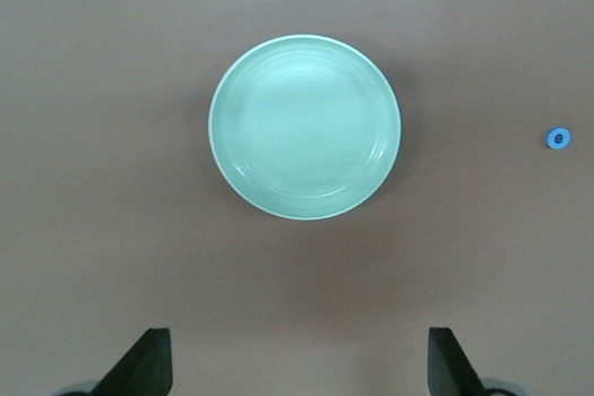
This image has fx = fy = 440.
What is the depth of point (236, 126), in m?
0.469
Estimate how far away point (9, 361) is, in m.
0.575
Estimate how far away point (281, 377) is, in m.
0.597
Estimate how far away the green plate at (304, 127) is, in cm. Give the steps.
Real size ~ 19.8 cm
Opposite edges: (209, 127), (399, 127)
Size in pixels = 399 - 209 = 190 px
Distance = focal length * real size / size in pixels = 440 * 19.8 / 190 = 45.9 cm
